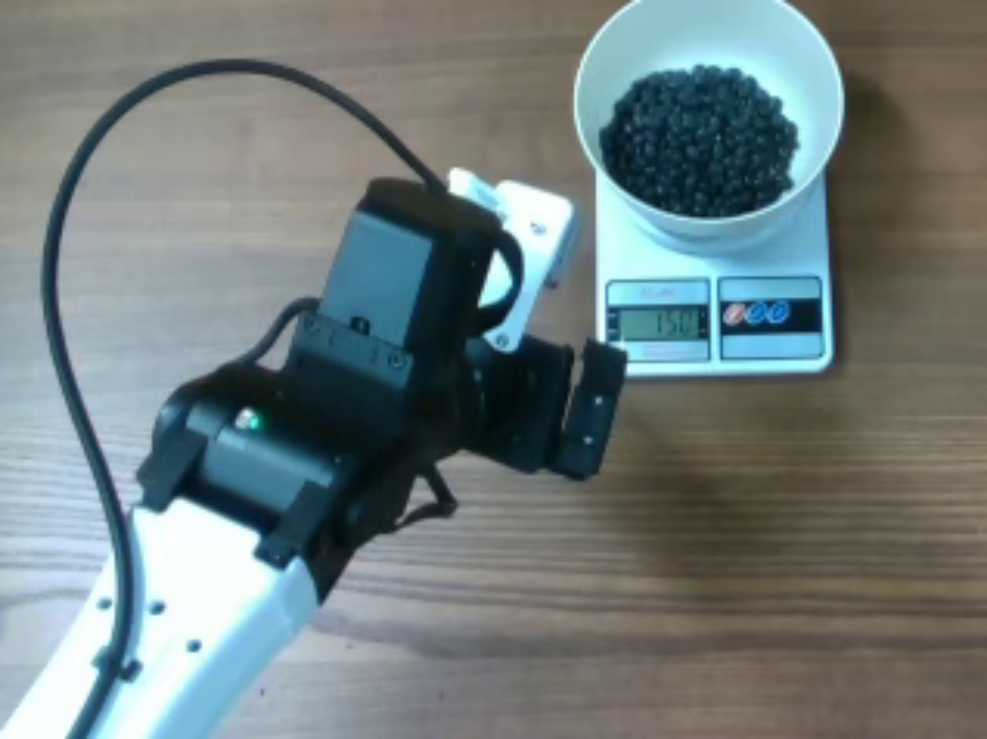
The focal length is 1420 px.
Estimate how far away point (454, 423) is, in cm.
61.5
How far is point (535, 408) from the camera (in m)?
0.668
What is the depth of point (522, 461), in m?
0.674
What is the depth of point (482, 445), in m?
0.680
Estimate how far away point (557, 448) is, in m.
0.691
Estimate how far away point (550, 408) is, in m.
0.666
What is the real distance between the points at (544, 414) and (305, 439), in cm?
17.5
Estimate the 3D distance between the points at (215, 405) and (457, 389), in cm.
12.8
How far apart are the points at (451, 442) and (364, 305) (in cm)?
9.9
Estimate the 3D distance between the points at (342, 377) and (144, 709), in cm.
14.9
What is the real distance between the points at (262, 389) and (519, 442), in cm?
17.4
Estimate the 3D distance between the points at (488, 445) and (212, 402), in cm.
18.6
